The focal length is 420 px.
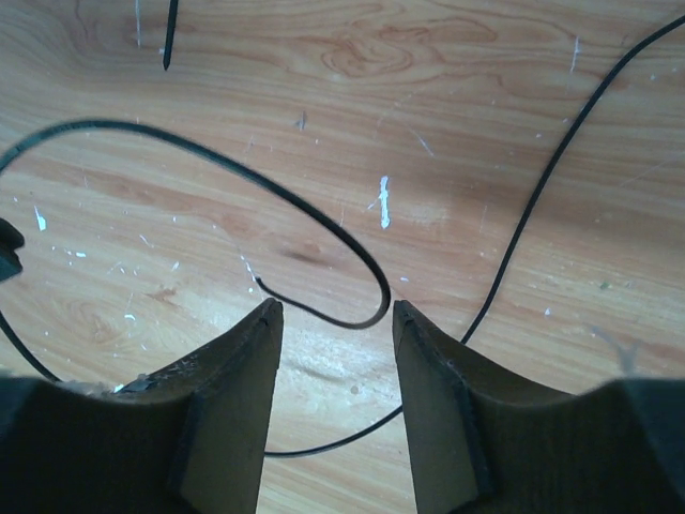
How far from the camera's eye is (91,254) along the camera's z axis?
287 mm

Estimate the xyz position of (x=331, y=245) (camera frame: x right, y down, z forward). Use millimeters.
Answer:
(-4, -5, 227)

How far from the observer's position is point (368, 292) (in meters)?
0.22

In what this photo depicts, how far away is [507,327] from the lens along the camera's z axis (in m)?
0.20

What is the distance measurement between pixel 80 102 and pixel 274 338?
0.24m

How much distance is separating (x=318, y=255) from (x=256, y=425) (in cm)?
13.4

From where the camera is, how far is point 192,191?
0.25m

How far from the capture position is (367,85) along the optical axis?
0.674ft

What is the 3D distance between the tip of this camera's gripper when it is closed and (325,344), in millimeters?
95

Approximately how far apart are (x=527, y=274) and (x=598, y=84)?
0.09 m

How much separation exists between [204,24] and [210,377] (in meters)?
0.22

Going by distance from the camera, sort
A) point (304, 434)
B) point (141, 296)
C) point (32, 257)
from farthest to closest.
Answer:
1. point (32, 257)
2. point (141, 296)
3. point (304, 434)

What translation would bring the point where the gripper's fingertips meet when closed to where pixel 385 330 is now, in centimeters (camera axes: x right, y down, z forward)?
(3.1, 2.1, 7.6)

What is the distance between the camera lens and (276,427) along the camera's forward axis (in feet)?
0.85

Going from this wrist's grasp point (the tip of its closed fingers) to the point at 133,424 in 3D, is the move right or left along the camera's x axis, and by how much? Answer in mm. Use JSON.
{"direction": "left", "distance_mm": 17}

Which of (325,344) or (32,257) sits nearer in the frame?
(325,344)

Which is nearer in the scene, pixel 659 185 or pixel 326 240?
pixel 659 185

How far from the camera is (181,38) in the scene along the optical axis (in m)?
0.23

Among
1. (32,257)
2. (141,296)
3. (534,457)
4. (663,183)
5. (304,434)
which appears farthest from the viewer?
(32,257)

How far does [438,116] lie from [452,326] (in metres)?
0.10

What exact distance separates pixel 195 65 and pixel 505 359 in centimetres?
23.1

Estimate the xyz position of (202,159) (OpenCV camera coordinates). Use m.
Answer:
(-0.080, -0.056, 0.244)

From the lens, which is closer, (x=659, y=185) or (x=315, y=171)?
(x=659, y=185)

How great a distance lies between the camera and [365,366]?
23.3 cm

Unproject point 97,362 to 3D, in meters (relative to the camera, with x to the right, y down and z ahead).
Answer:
(-0.178, 0.080, 0.304)

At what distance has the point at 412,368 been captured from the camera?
110 mm

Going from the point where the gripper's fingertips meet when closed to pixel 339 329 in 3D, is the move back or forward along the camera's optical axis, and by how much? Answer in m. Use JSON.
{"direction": "forward", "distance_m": 0.085}
